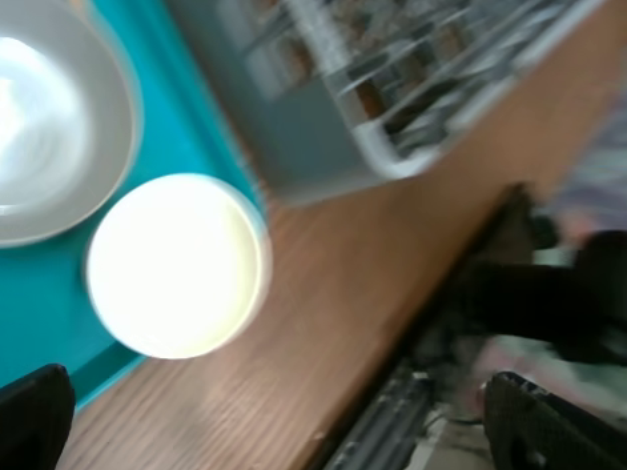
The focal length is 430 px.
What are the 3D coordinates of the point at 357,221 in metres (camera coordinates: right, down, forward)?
(0.035, -0.011, 0.353)

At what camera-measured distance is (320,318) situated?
328mm

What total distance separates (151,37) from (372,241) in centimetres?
22.0

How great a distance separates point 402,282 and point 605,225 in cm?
72.3

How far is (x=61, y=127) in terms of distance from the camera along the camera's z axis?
0.721 ft

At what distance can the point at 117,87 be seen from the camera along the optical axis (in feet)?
0.69

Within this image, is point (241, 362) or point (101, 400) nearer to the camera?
point (101, 400)

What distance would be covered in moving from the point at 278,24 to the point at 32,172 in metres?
0.15

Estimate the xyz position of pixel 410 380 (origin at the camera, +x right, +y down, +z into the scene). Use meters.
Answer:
(0.079, 0.118, 0.358)

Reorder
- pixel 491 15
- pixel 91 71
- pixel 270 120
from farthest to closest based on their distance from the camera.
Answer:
pixel 491 15 > pixel 270 120 > pixel 91 71

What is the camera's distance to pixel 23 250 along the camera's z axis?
0.21 meters

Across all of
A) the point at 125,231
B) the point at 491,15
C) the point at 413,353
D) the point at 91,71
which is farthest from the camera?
the point at 491,15

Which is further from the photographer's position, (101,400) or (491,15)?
(491,15)

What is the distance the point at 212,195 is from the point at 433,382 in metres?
0.28

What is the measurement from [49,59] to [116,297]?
0.14 metres

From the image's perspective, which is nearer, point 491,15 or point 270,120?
point 270,120

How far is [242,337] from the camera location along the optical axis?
0.948 ft

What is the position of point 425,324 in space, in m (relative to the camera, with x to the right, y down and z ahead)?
(0.095, 0.076, 0.377)

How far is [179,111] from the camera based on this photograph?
0.26 metres

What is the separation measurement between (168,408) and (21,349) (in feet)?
0.30

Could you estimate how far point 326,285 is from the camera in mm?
332

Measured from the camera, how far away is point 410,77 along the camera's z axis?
36.7 cm

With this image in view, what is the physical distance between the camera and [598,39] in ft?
2.08
